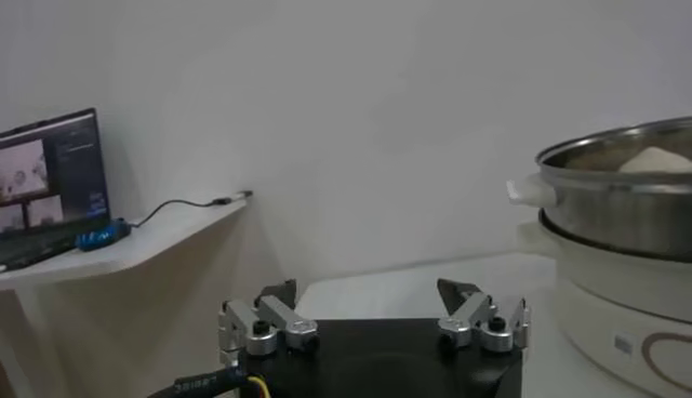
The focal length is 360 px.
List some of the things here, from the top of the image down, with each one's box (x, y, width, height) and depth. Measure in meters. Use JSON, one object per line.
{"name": "black laptop", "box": [0, 109, 110, 162], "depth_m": 0.769}
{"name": "white electric steamer pot", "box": [507, 118, 185, 280], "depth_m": 0.308}

